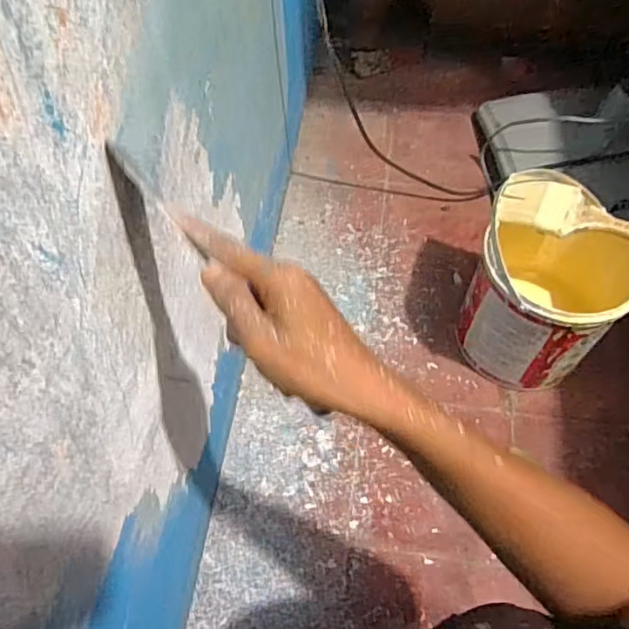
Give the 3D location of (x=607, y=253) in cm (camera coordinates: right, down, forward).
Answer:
(35.4, -7.3, 70.0)

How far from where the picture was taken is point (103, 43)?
0.322 meters

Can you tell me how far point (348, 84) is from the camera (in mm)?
1129

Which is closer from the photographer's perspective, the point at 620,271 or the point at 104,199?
the point at 104,199

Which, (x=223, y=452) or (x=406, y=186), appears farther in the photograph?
(x=406, y=186)

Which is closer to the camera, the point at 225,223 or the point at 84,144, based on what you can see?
the point at 84,144

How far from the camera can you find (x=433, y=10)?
1.075m

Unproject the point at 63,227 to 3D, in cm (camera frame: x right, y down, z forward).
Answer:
(-12.9, -4.4, 29.8)

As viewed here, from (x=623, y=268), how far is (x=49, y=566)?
2.195 ft

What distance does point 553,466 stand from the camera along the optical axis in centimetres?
71.4

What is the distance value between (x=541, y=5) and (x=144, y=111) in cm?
88.7

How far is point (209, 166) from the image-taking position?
0.534 m

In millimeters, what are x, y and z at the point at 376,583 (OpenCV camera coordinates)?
(72, 312, 646)

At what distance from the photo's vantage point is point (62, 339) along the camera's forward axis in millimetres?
308

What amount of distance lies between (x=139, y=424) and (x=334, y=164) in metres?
0.675

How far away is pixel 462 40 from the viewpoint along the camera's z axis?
1.090 metres

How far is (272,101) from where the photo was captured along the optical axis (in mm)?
786

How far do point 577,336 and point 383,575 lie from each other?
0.354m

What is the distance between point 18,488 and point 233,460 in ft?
1.500

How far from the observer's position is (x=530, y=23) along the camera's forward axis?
40.57 inches

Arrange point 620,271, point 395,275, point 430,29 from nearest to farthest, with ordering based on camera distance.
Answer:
1. point 620,271
2. point 395,275
3. point 430,29

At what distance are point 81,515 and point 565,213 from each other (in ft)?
1.974

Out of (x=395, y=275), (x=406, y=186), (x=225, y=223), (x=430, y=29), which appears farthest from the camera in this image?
(x=430, y=29)
